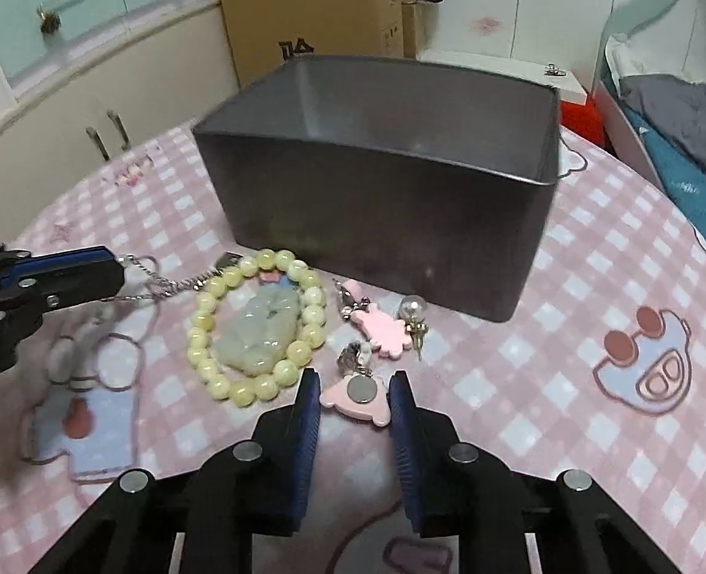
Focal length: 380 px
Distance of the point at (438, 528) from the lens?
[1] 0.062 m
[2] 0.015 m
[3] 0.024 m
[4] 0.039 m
1
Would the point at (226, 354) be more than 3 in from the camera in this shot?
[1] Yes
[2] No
1
